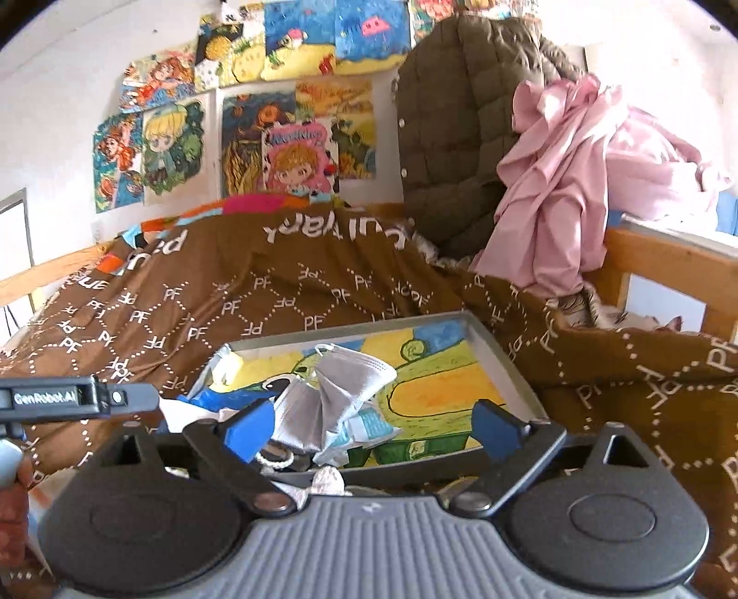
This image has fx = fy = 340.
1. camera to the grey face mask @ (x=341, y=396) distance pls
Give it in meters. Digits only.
0.257
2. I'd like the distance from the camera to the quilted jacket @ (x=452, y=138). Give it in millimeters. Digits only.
681
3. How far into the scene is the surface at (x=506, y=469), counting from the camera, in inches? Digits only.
2.5
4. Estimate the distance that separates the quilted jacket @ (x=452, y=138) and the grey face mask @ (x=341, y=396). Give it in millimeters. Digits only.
665
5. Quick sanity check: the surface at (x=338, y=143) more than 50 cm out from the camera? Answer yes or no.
Yes
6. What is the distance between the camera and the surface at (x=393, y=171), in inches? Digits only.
42.6
